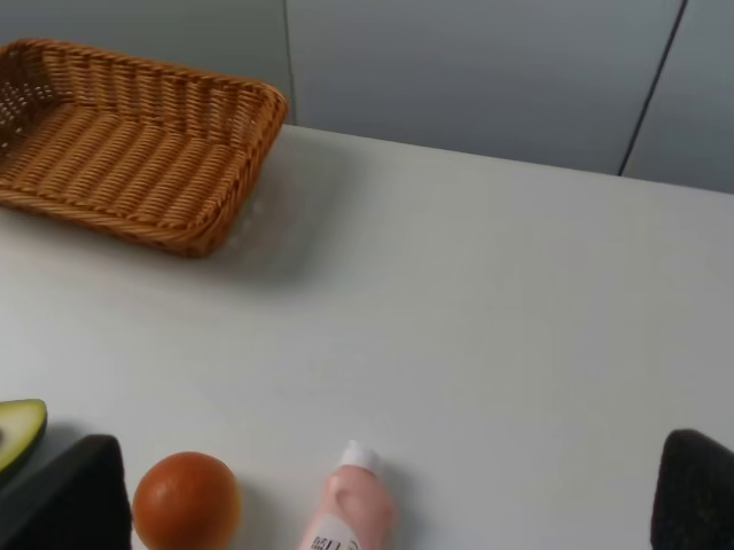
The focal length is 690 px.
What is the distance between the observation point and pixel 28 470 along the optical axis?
466 millimetres

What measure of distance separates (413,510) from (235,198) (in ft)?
0.873

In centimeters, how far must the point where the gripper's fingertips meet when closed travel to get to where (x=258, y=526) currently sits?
35.8

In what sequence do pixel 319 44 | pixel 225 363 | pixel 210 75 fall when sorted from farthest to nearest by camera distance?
pixel 319 44, pixel 210 75, pixel 225 363

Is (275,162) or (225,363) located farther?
(275,162)

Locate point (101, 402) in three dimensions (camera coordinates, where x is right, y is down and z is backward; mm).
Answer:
(-188, 88, -499)

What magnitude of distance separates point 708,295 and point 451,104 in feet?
1.111

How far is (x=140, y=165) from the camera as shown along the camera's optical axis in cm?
63.8

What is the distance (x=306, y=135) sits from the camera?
68.6 centimetres

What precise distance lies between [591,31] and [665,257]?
0.226 meters

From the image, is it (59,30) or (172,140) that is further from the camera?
(59,30)

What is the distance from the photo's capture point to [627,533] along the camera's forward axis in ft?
1.473

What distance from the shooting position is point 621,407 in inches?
19.94

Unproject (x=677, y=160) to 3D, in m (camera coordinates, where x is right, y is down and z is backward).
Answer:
(0.331, -0.125, -0.738)

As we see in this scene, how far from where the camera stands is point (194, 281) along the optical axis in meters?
0.568

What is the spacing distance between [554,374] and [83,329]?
0.361 metres

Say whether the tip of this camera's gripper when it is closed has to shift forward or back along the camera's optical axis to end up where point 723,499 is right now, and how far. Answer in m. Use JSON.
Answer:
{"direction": "back", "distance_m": 0.022}

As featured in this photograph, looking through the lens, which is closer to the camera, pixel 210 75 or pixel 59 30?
pixel 210 75

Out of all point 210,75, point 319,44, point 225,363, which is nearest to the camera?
point 225,363

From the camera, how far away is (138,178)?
627mm

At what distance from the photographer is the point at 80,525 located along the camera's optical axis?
10.1cm

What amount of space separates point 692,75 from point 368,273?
36.8cm

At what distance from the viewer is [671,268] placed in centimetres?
59.1

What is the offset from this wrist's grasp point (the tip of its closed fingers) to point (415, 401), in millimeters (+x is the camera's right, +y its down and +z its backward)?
(33, 59, -385)

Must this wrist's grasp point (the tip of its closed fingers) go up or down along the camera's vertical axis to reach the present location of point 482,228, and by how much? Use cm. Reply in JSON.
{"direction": "up", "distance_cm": 7.6}

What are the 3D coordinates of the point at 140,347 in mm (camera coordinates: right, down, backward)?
(-170, 52, -527)

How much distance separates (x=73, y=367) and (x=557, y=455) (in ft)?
1.165
